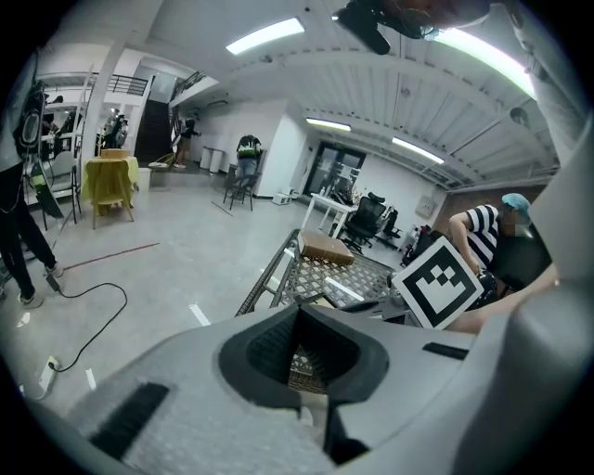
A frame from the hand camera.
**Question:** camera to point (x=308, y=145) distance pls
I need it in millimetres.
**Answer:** 4245 millimetres.

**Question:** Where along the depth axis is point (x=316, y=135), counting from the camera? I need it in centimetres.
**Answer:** 430.4 centimetres.

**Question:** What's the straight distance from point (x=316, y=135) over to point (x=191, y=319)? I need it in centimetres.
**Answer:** 562.0 centimetres.

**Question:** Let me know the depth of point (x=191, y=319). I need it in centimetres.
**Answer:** 65.4 centimetres.

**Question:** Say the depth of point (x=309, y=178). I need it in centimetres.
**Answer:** 513.0 centimetres.

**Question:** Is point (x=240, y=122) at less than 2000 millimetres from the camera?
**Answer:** No.

